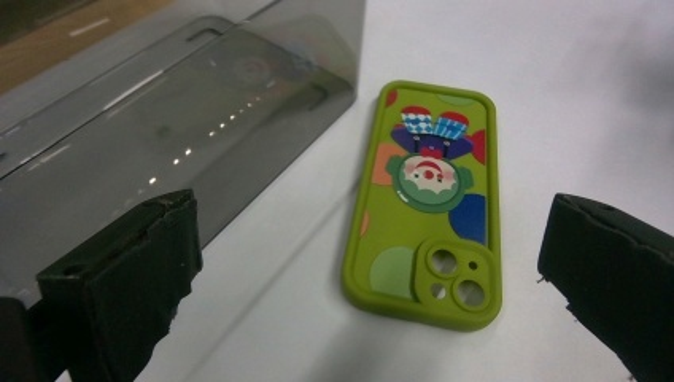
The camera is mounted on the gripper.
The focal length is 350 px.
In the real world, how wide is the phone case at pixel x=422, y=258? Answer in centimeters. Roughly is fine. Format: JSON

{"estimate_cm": 7}

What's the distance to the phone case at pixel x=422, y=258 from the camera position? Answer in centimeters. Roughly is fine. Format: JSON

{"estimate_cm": 17}

